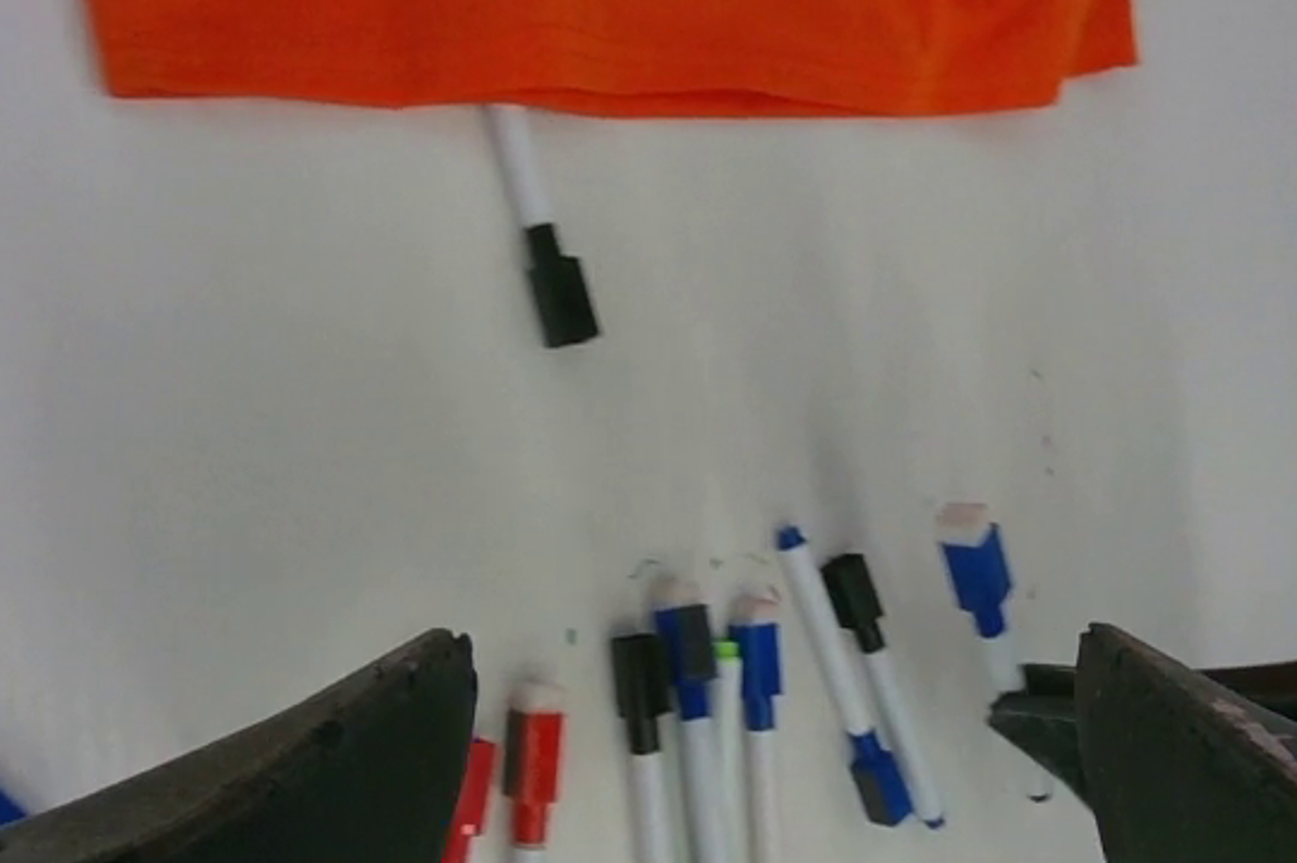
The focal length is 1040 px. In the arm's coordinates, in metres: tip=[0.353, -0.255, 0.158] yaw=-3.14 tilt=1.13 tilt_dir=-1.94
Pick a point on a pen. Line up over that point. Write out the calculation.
Pen: at (636, 650)
Going straight down, the gripper lands at: (421, 642)
Error right in the picture ≈ 0.058 m
Error up in the picture ≈ -0.002 m
Picture right, in the arm's axes = (cos(yaw), sin(yaw)) = (cos(-3.14), sin(-3.14)) = (-1.000, -0.002)
Picture up, in the arm's axes = (-sin(yaw), cos(yaw)) = (0.002, -1.000)
Move = error right · picture right + error up · picture up = 0.058 · (-1.000, -0.002) + (-0.002) · (0.002, -1.000) = (-0.058, 0.002) m
Goal = tip + move = (0.353, -0.255) + (-0.058, 0.002) = (0.295, -0.253) m
Distance to move = √((-0.058)² + 0.002²) = 0.058 m
Already lined up (within 0.02 m)? 0.058 ≥ 0.02, so no
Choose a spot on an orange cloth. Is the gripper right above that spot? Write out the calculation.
Orange cloth: at (727, 27)
Going straight down, the gripper lands at: (421, 642)
Error right in the picture ≈ 0.082 m
Error up in the picture ≈ 0.192 m
Picture right, in the arm's axes = (cos(yaw), sin(yaw)) = (cos(-3.14), sin(-3.14)) = (-1.000, -0.002)
Picture up, in the arm's axes = (-sin(yaw), cos(yaw)) = (0.002, -1.000)
Move = error right · picture right + error up · picture up = 0.082 · (-1.000, -0.002) + 0.192 · (0.002, -1.000) = (-0.082, -0.192) m
Goal = tip + move = (0.353, -0.255) + (-0.082, -0.192) = (0.271, -0.447) m
Distance to move = √((-0.082)² + (-0.192)²) = 0.209 m
Lined up (within 0.02 m)? 0.209 ≥ 0.02, so no
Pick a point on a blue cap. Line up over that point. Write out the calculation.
Blue cap: at (974, 562)
Going straight down, the gripper lands at: (421, 642)
Error right in the picture ≈ 0.111 m
Error up in the picture ≈ 0.021 m
Picture right, in the arm's axes = (cos(yaw), sin(yaw)) = (cos(-3.14), sin(-3.14)) = (-1.000, -0.002)
Picture up, in the arm's axes = (-sin(yaw), cos(yaw)) = (0.002, -1.000)
Move = error right · picture right + error up · picture up = 0.111 · (-1.000, -0.002) + 0.021 · (0.002, -1.000) = (-0.111, -0.021) m
Goal = tip + move = (0.353, -0.255) + (-0.111, -0.021) = (0.242, -0.276) m
Distance to move = √((-0.111)² + (-0.021)²) = 0.113 m
Already lined up (within 0.02 m)? 0.113 ≥ 0.02, so no
